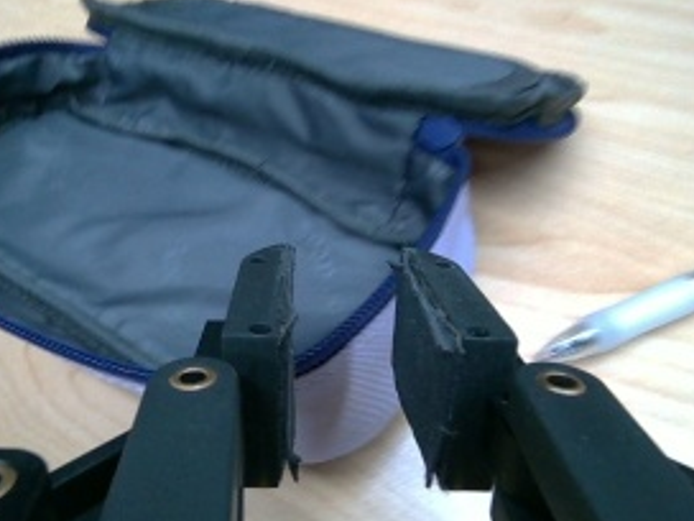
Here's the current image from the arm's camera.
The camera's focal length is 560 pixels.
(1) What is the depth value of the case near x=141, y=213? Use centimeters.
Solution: 19.6 cm.
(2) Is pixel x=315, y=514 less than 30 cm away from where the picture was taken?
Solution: Yep.
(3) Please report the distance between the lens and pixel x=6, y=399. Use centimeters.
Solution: 15.6 cm.
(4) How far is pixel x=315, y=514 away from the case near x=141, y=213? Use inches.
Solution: 4.7 in.
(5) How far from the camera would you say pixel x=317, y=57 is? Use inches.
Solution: 8.5 in.
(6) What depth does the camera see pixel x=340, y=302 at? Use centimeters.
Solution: 16.9 cm.
